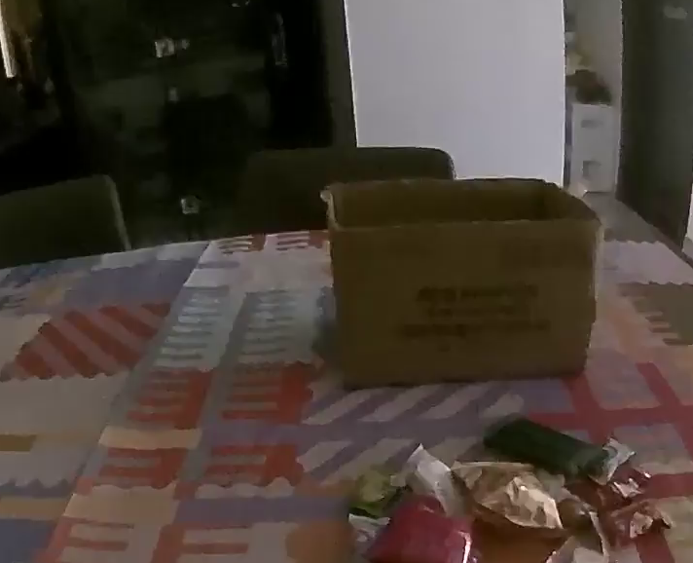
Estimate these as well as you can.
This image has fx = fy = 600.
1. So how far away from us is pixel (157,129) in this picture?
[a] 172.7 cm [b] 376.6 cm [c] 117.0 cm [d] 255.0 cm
a
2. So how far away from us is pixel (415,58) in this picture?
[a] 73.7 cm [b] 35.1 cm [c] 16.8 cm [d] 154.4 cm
d
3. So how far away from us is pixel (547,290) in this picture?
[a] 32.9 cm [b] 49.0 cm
b
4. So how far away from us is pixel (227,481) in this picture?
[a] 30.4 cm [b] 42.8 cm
b
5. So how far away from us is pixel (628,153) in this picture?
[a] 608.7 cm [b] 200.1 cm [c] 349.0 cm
c
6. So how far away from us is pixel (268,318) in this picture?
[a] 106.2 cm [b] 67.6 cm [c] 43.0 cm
b
